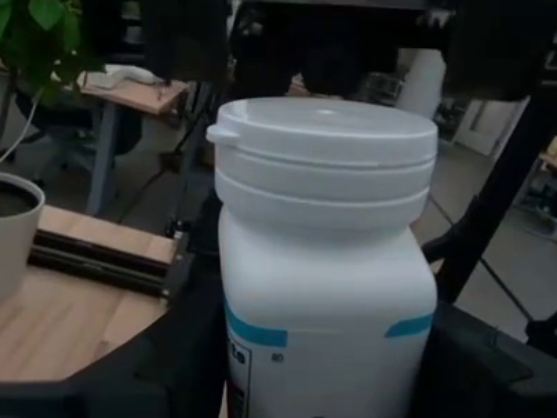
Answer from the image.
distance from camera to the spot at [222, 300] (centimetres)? 9.0
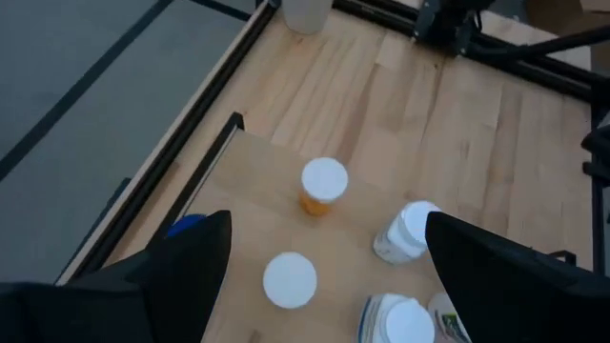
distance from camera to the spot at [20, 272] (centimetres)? 115.4
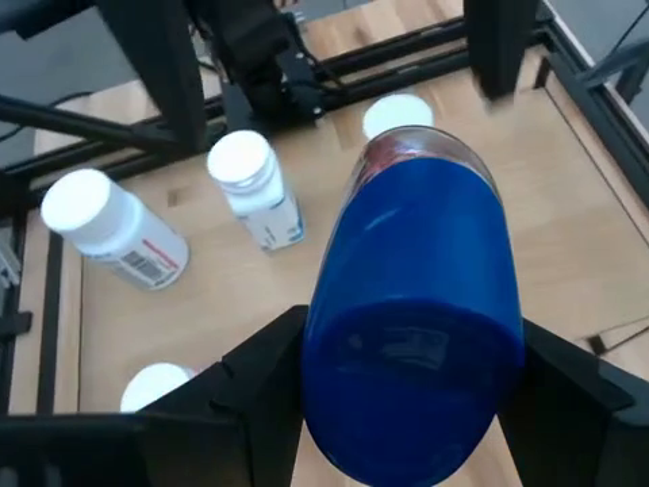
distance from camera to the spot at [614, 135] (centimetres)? 30.2
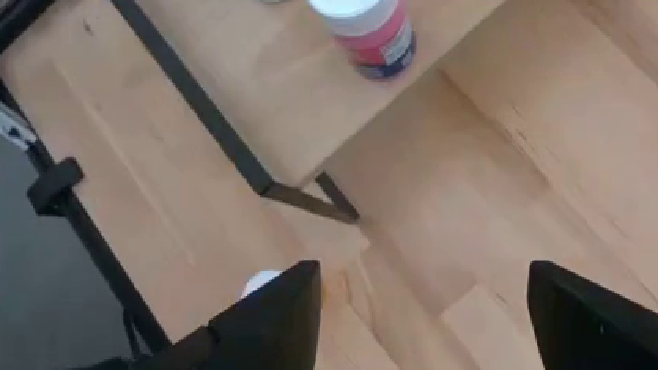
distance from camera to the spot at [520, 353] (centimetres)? 37.4
